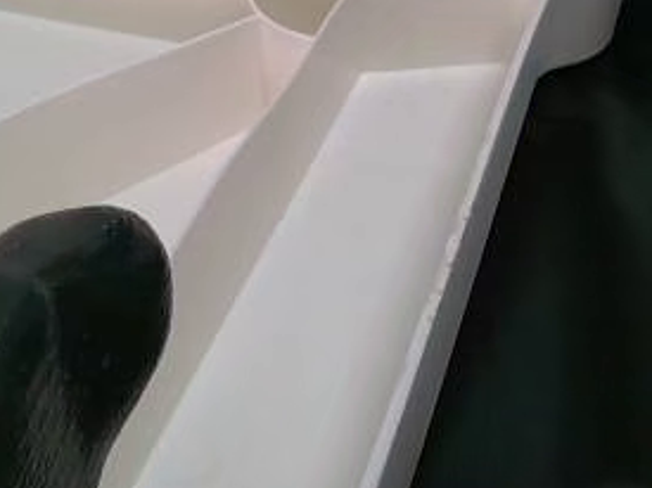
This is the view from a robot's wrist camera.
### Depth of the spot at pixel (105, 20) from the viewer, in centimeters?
29.1 centimeters.

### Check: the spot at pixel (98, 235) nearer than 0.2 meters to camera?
Yes.

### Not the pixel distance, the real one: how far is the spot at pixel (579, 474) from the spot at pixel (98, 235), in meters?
0.133 meters.

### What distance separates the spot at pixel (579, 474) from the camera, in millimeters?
191 millimeters.

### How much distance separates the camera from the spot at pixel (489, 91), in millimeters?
260 millimeters.

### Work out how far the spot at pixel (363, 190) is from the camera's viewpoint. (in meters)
0.229 meters.

